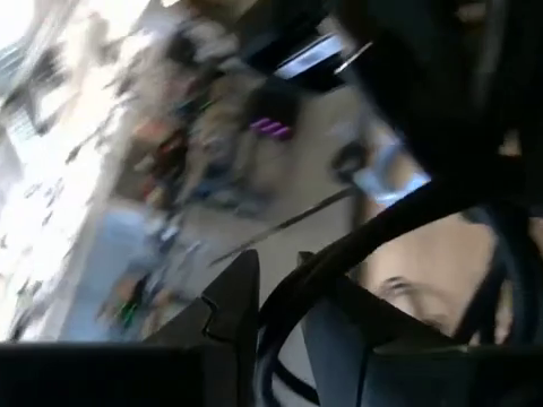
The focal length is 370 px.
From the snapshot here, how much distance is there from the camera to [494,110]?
0.336 ft

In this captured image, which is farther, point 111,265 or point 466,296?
point 111,265

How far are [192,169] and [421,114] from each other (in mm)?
3674

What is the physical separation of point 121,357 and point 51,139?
3.511 metres

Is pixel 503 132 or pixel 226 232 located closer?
pixel 503 132

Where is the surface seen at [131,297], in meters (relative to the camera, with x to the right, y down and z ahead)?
(-1.321, 0.892, 3.381)

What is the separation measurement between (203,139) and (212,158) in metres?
0.215

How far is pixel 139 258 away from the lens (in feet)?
11.295

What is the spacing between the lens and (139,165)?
3498 mm

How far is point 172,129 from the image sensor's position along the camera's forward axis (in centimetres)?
361.8

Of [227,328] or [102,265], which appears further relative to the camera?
[102,265]

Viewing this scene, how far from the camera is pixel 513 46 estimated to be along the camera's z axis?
0.327 feet

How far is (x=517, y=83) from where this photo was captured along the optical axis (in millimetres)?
102

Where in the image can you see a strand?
(277, 296)

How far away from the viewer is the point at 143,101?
3.508 metres

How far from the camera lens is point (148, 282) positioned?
344.3 centimetres

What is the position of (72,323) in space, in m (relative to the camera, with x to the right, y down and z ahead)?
(-1.802, 1.093, 3.204)

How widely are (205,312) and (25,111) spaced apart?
11.187 ft
